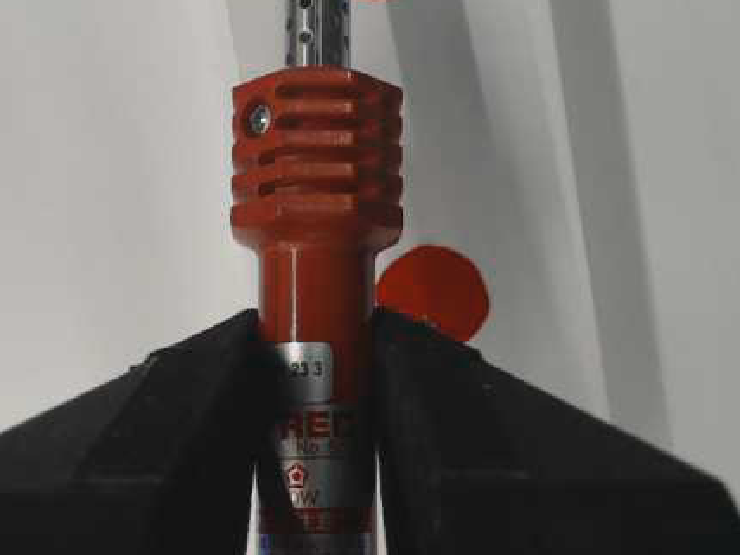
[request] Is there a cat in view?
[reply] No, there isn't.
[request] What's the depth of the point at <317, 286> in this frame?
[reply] 15.1 cm
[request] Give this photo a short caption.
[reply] Red tool held in a black gripper
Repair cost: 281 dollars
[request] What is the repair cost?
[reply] 281 dollars
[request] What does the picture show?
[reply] Two black gripper fingers hold a red, ribbed tool with a perforated metal shaft in front of a pale background, with a red round object behind it.
